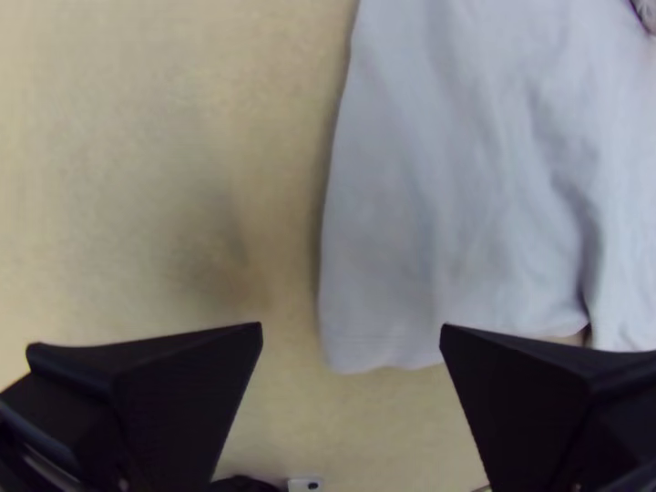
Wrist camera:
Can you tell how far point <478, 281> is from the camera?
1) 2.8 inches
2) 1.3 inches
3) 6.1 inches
3
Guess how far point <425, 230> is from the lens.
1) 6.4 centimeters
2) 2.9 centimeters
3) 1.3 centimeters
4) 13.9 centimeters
4
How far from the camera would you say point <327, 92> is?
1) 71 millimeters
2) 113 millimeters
2
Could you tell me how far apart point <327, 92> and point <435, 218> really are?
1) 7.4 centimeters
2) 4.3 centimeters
1
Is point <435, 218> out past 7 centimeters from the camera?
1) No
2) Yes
2
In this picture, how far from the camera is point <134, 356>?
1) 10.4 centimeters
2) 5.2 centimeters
2
